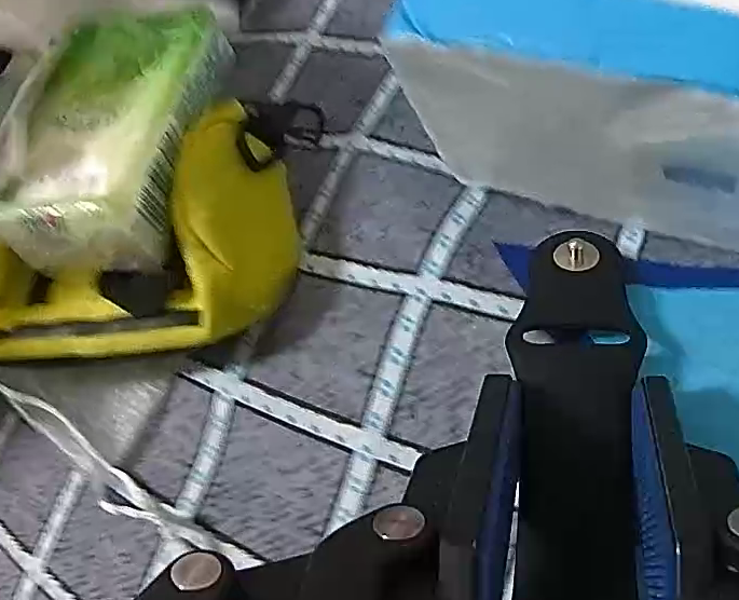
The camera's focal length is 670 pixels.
**Question:** How far does pixel 543,67 lie from the point of view of this shot? (Unit: centimetres)
**Answer:** 11.5 cm

**Question:** how far away is pixel 133,543 from pixel 543,67
(Unit: centimetres)
**Answer:** 15.5 cm

**Question:** Estimate depth: pixel 473,535. (Unit: centimetres)
**Answer:** 8.0 cm

**Question:** Measure how far pixel 503,446 and pixel 615,336 are from each other. (Unit: centimetres)
**Answer:** 4.2 cm

**Question:** In this picture, how far from the camera is pixel 503,446? (Unit: centimetres)
**Answer:** 10.0 cm

**Question:** camera distance: pixel 615,336 less than pixel 497,496? Reply YES or NO.
**Answer:** NO

**Question:** So how far away from us is pixel 583,179 in this picture? (Unit: centimetres)
**Answer:** 14.2 cm

